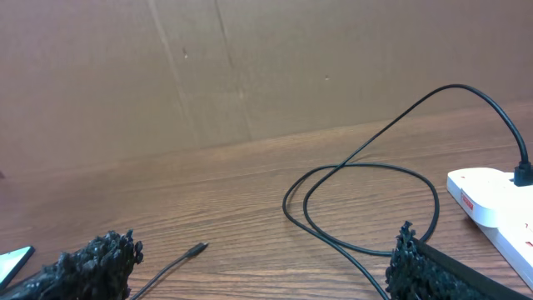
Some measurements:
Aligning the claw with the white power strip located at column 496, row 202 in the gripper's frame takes 22.1 cm right and 8.1 cm down.
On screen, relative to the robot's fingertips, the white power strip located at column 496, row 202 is higher.
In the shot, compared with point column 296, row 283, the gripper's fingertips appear higher.
